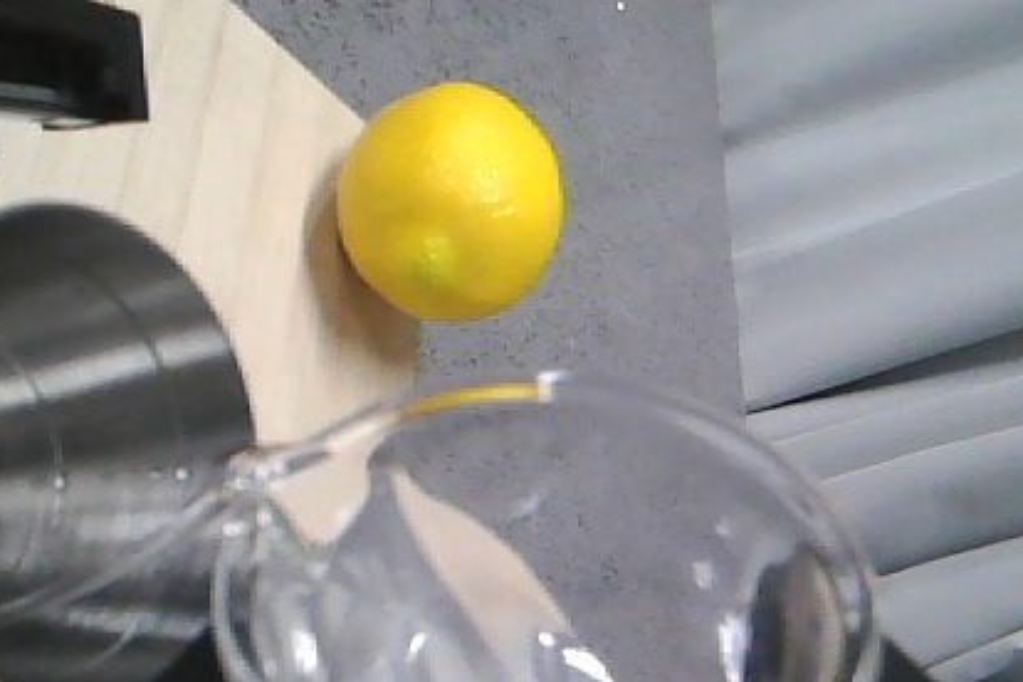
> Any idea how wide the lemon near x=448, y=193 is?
2.5 inches.
